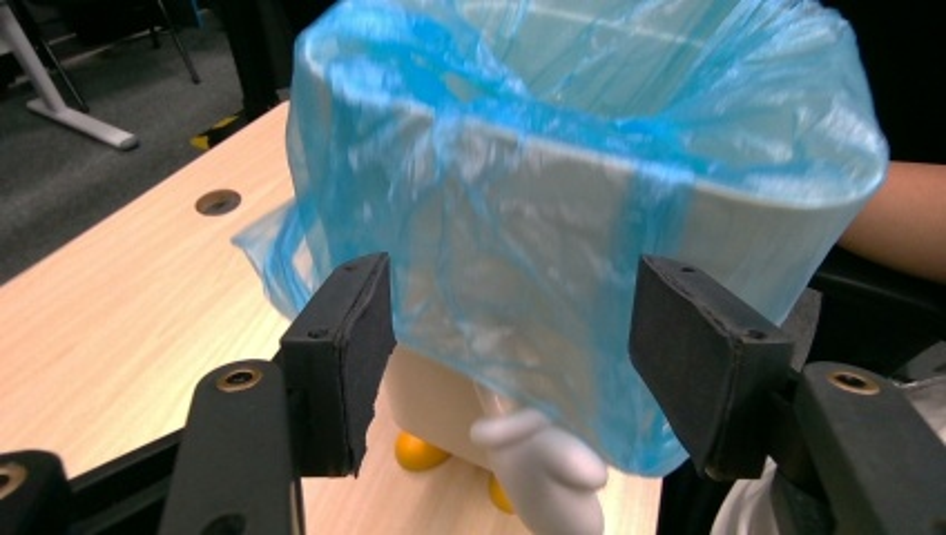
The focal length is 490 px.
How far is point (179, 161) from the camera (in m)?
1.631
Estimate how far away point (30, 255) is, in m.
1.301
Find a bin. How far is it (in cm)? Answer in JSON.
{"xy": [581, 201], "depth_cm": 11.6}
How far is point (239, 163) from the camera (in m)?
0.607
